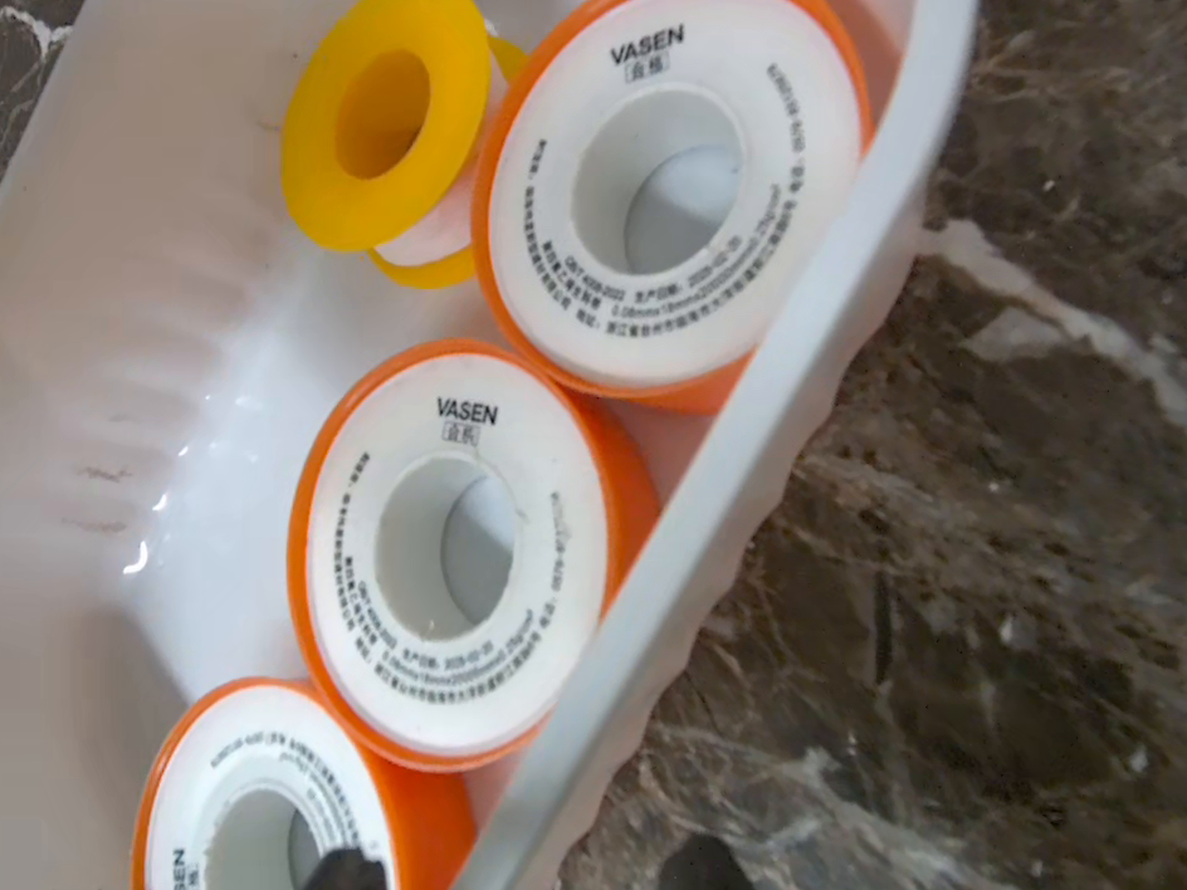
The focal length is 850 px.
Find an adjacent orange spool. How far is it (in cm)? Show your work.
Position in the image: (528, 435)
Endpoints: (346, 725), (546, 375)
Span in pixels = sqrt((546 - 346)^2 + (725 - 375)^2) = 403 px
Actual span ≈ 7.2 cm
Depth = focal length * actual span / span in pixels = 850 * 7.2 / 403 = 15.2 cm
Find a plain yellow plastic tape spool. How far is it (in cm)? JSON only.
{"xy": [394, 89], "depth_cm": 18.9}
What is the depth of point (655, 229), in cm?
16.0
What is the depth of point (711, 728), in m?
0.151
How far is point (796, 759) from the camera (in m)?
0.143
